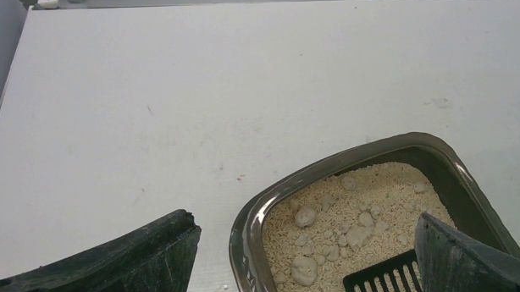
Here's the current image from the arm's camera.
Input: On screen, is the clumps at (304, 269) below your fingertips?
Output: yep
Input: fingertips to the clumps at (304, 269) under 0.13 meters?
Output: nope
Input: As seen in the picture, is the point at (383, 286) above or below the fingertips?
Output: below
